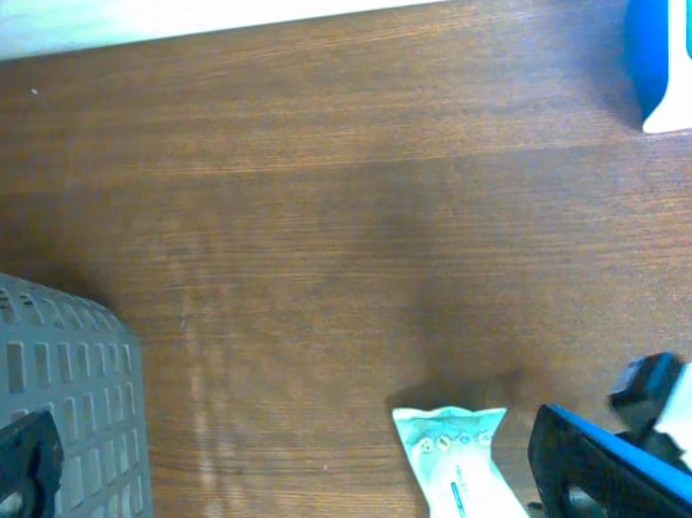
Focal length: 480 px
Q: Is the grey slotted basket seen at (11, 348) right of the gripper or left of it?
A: left
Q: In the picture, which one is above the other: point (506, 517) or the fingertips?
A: the fingertips
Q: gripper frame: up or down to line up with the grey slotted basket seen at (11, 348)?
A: down
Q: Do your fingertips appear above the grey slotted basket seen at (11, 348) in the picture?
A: no
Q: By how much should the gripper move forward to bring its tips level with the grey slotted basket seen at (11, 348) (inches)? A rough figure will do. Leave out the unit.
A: 6
